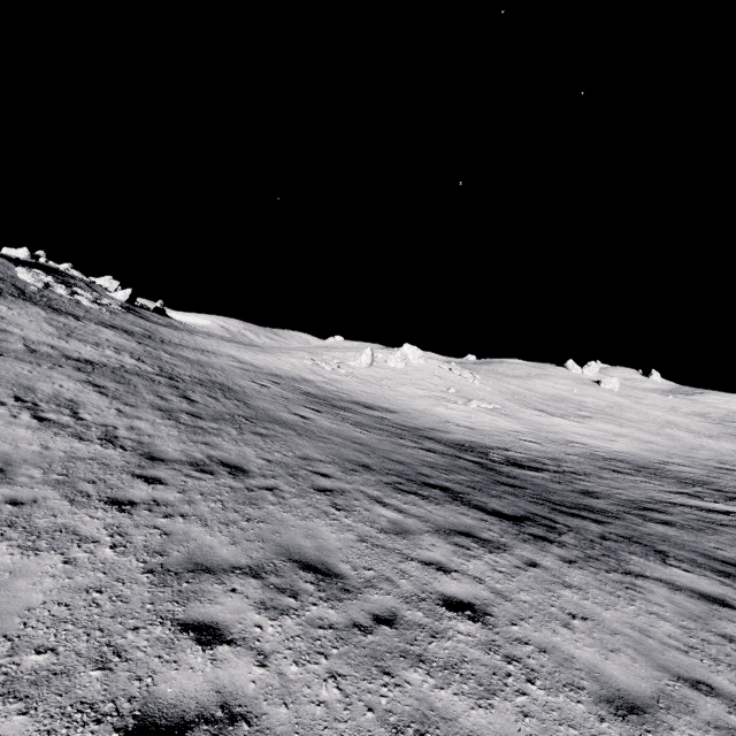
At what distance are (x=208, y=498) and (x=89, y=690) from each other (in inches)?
156

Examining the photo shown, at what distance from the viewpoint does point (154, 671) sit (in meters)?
3.63

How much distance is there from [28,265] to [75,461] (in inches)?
1756

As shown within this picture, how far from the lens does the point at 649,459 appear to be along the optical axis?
28219 mm

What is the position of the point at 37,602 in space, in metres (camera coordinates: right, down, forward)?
(-3.66, 2.59, 4.07)

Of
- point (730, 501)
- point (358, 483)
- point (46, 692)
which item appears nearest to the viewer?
point (46, 692)

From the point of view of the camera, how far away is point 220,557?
5.56 m

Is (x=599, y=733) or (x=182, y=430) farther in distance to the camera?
(x=182, y=430)

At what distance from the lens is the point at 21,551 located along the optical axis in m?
4.73

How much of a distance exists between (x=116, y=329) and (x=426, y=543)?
28384 millimetres

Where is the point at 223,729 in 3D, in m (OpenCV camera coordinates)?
(-1.28, 3.21, 3.26)

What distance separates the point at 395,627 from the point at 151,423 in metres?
8.74

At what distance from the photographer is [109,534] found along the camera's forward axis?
18.0 feet

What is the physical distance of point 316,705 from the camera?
3670 millimetres

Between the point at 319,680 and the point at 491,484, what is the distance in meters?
10.9

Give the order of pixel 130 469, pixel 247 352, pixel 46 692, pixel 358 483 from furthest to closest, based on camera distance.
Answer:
1. pixel 247 352
2. pixel 358 483
3. pixel 130 469
4. pixel 46 692

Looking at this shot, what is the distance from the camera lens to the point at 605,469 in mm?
21797

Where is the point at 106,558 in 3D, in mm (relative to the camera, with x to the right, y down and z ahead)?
(-3538, 2574, 4977)

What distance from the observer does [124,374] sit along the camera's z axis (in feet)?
50.2

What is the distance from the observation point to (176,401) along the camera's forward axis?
13.4m

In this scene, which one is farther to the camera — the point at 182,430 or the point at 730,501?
the point at 730,501

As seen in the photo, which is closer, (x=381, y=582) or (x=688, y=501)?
(x=381, y=582)

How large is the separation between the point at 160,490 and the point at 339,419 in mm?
12501
